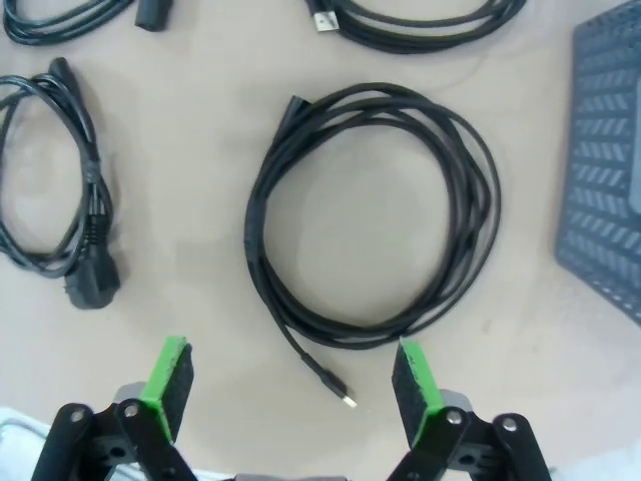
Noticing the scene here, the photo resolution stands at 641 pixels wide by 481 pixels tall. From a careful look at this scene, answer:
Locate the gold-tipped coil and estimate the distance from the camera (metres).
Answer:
[476, 200], 0.223 metres

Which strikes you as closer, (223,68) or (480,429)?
(480,429)

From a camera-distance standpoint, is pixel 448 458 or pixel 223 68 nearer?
pixel 448 458

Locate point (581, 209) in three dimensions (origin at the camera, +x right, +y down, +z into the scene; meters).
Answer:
(0.181, -0.027, 0.207)

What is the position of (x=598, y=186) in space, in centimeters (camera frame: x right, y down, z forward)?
(18.2, -4.1, 18.7)

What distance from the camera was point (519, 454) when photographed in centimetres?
7.1

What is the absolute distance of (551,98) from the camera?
209mm

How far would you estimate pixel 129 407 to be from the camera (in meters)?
0.088

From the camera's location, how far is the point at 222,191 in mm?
224

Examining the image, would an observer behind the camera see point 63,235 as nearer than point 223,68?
No

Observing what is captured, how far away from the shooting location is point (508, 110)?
21.2cm

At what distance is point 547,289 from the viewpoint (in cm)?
24.8

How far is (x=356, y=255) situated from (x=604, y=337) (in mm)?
261

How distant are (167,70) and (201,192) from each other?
0.280ft

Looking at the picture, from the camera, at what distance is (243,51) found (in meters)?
0.201

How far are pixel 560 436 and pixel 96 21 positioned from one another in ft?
1.856

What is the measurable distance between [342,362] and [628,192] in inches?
8.92

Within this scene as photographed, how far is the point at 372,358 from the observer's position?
260 millimetres
